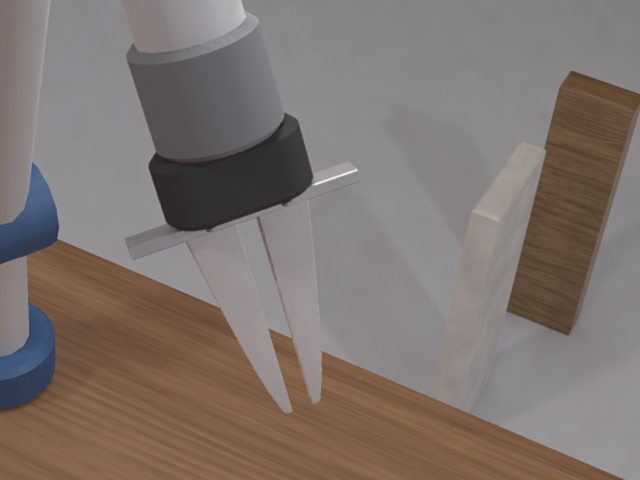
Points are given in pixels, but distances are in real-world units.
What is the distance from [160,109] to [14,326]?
39.5cm

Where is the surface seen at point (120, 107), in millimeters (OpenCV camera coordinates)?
(-345, -229, 2576)

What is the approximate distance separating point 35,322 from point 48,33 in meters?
1.810

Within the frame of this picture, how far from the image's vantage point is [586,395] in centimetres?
215.8

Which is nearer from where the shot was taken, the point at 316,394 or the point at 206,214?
the point at 206,214

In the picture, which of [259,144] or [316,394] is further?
[316,394]

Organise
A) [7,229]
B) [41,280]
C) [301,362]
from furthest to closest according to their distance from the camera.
1. [41,280]
2. [7,229]
3. [301,362]

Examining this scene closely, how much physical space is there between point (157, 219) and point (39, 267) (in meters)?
1.273

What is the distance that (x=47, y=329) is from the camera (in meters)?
0.992

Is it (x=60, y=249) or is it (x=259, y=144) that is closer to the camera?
(x=259, y=144)

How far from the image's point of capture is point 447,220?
243.2 cm

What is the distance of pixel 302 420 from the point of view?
1.000m

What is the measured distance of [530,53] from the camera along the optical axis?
2.841m

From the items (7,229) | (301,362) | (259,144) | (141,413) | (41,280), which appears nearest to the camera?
(259,144)

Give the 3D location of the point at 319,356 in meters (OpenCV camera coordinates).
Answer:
(0.000, 0.053, 0.677)

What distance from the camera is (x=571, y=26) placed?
9.616 ft

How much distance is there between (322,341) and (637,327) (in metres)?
0.491

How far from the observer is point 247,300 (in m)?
0.657

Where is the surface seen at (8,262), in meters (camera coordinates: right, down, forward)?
(-0.192, 0.014, 0.921)

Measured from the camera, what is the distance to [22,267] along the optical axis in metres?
0.938

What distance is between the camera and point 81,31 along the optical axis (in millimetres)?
2742

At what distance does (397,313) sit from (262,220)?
1.616 meters

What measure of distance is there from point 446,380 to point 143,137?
2.657 ft
